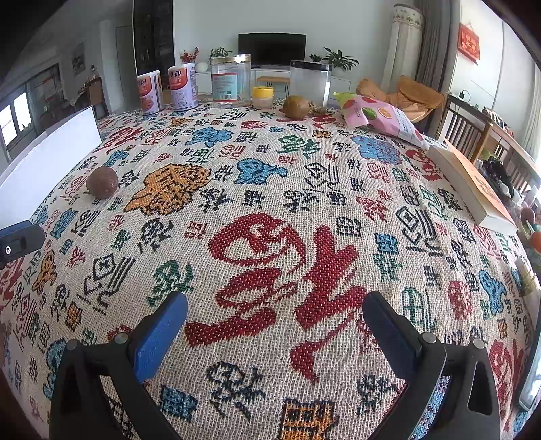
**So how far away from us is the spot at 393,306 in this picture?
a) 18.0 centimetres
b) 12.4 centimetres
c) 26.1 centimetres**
b) 12.4 centimetres

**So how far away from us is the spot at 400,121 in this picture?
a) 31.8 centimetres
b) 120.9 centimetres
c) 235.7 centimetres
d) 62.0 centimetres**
a) 31.8 centimetres

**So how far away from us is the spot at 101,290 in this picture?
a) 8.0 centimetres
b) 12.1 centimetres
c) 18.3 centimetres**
b) 12.1 centimetres

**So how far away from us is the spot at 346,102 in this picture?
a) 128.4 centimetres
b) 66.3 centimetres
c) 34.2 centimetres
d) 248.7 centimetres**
c) 34.2 centimetres

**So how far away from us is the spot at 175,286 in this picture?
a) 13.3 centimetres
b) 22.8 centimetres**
a) 13.3 centimetres

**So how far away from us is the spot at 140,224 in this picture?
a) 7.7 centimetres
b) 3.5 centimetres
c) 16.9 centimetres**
c) 16.9 centimetres

